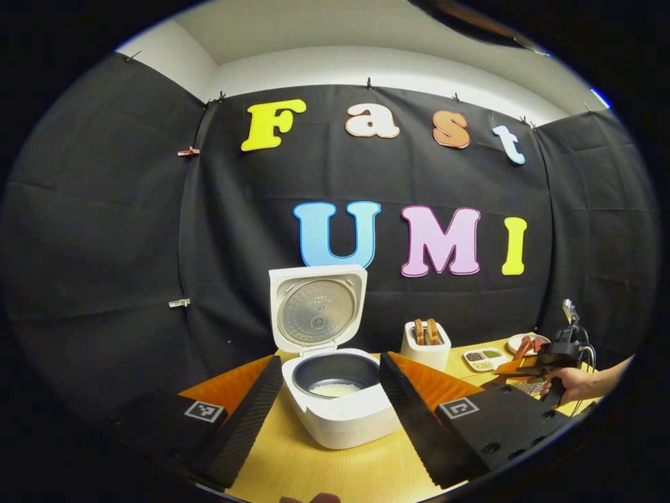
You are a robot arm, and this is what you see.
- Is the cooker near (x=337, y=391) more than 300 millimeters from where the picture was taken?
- Yes.
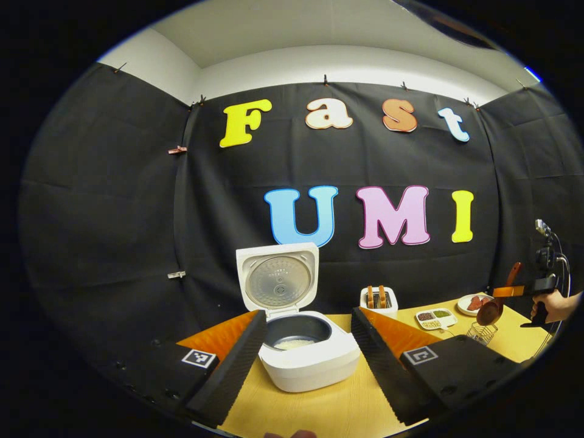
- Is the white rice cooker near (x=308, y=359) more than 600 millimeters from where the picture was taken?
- No.
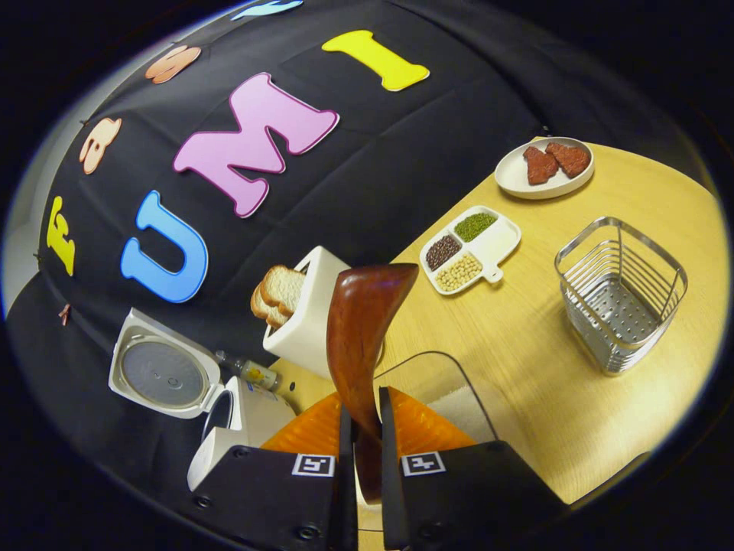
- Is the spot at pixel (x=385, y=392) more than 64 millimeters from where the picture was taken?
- Yes.
